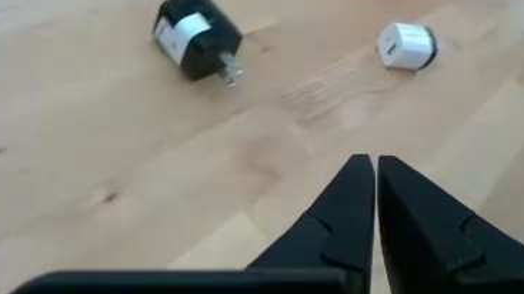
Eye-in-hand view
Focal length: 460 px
1. How much is the width of the black cylinder?
Options: 0.04m | 0.01m | 0.07m | 0.02m
0.04m
2. Check the length of the black cylinder.
Options: 0.06m | 0.01m | 0.03m | 0.02m
0.06m
